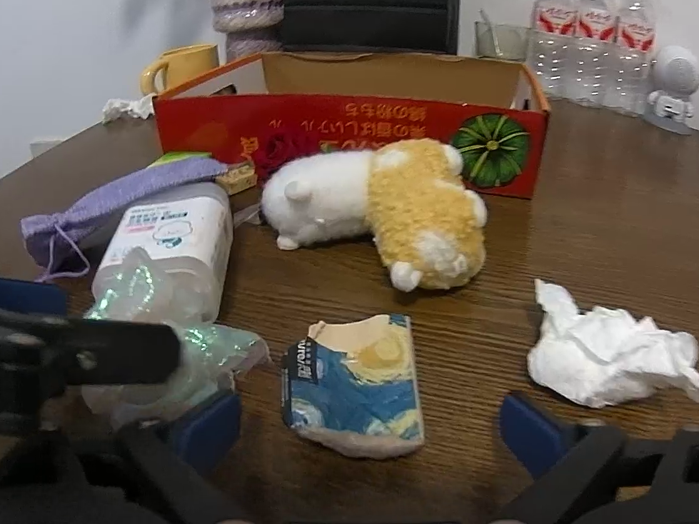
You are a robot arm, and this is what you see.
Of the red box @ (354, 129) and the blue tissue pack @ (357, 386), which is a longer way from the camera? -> I think the red box.
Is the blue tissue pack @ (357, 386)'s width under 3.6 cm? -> No
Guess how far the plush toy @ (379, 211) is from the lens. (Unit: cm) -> 24 cm or so.
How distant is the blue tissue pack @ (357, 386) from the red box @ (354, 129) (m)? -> Around 0.23 m.
